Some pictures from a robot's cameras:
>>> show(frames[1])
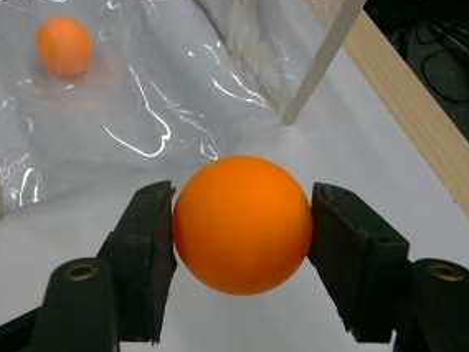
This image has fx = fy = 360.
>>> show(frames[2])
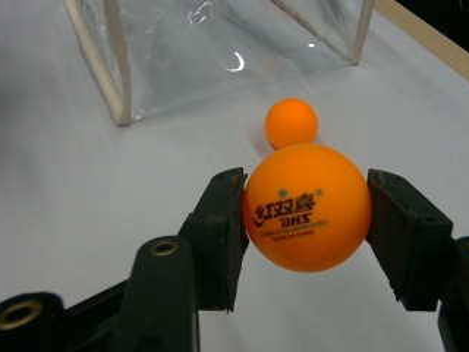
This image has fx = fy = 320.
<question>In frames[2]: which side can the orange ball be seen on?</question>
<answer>right</answer>
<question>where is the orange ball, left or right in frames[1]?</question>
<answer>left</answer>
